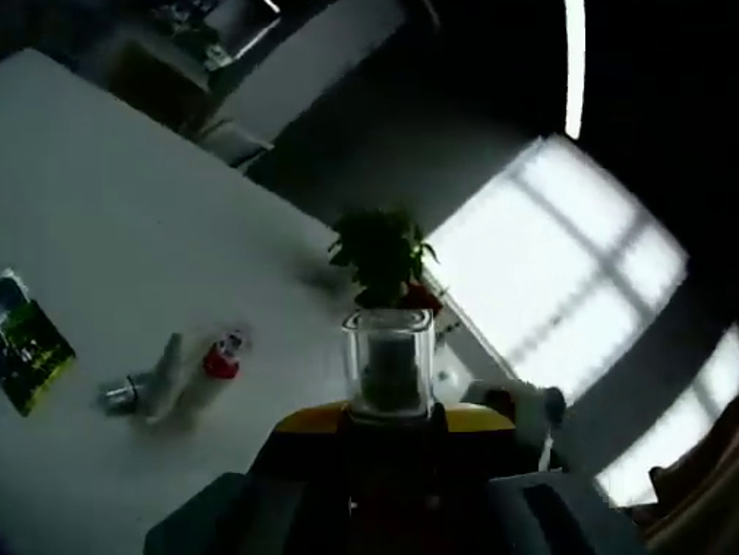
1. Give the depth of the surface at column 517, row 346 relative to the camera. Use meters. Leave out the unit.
2.04
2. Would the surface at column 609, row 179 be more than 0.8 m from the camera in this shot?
yep
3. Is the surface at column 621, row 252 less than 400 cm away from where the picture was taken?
yep
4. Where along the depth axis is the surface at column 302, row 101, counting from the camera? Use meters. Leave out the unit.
2.49
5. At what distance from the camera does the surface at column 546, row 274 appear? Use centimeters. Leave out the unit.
205
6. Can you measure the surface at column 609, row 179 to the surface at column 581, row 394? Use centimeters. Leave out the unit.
174
